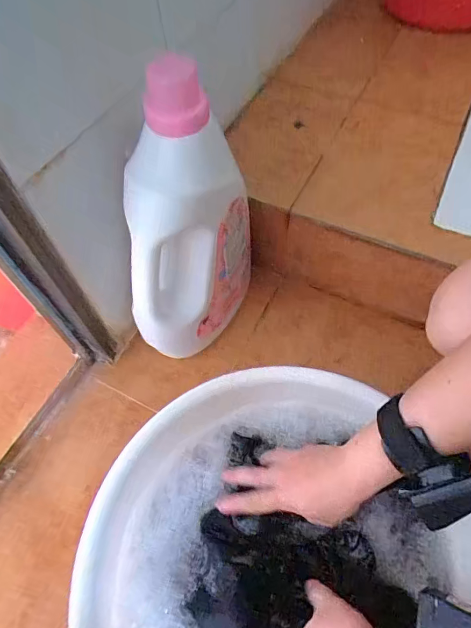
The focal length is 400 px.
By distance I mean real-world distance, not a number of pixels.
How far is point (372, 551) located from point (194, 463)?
0.676 feet

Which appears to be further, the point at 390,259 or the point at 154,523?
the point at 390,259

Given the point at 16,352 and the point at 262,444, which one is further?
the point at 16,352

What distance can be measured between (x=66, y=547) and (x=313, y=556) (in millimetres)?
300

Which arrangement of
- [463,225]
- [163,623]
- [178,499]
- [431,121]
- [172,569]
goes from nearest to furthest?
[163,623]
[172,569]
[178,499]
[463,225]
[431,121]

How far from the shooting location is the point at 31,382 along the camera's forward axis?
1.897 feet

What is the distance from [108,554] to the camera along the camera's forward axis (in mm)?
395

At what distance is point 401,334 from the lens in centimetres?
62.5

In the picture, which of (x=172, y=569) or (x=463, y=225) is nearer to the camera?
(x=172, y=569)

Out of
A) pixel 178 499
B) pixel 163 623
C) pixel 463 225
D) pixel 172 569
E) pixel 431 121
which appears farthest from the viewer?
pixel 431 121

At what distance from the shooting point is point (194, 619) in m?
0.359

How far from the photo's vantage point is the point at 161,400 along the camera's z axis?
0.582 m

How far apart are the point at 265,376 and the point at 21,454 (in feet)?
1.170

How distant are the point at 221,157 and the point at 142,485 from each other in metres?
0.367

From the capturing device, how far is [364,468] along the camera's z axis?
330 mm

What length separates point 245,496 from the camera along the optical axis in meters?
0.402

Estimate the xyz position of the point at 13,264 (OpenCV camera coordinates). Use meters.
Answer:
(-0.234, -0.053, 0.423)

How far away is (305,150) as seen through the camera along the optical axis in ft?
2.075

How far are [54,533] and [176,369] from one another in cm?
25.6

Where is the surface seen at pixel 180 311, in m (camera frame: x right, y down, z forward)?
(-0.071, -0.003, 0.517)

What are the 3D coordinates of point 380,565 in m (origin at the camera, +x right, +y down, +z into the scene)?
(0.147, 0.255, 0.406)

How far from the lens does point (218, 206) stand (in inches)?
17.24

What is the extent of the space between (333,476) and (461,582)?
0.588ft
